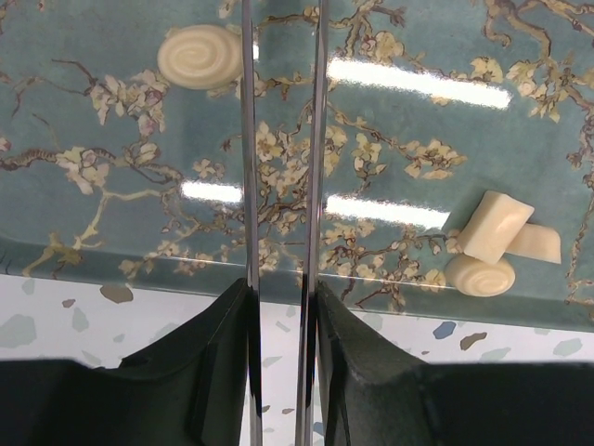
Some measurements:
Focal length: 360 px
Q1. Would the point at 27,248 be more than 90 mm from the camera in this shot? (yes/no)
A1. yes

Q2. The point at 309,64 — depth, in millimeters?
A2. 168 mm

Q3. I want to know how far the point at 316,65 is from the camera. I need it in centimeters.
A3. 16.7 cm

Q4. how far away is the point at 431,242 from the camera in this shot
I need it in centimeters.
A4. 20.5 cm

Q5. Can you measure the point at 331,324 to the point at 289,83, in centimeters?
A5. 12.1 cm

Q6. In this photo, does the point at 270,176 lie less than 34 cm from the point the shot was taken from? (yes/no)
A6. yes

